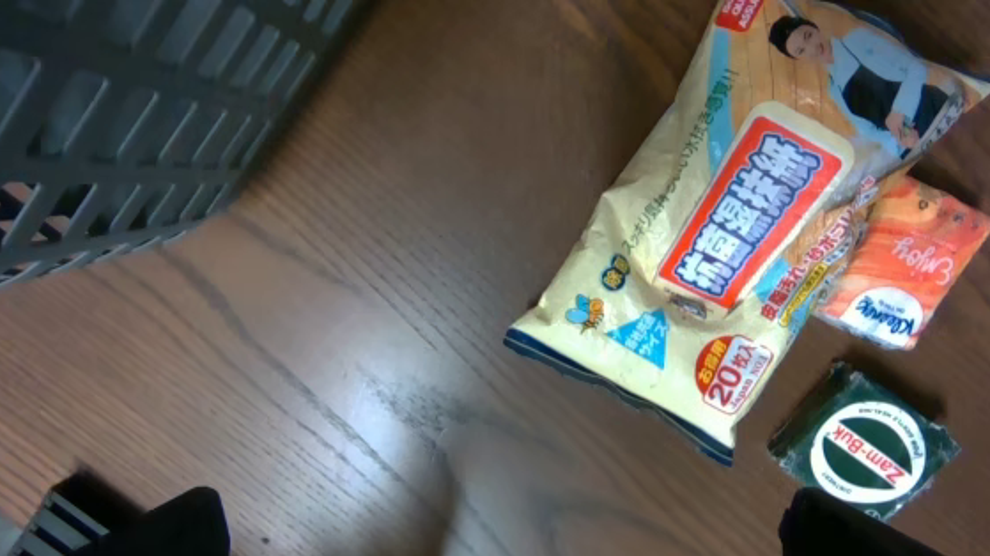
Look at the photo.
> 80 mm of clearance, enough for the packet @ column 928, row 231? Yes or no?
yes
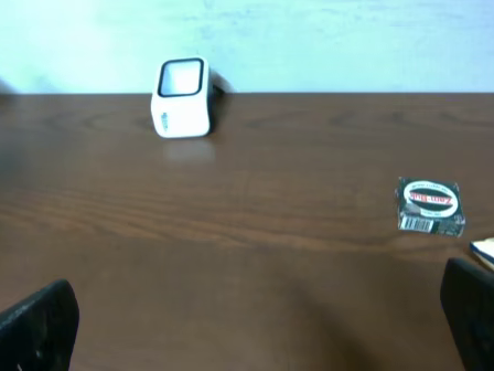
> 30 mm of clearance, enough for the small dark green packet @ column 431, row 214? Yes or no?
no
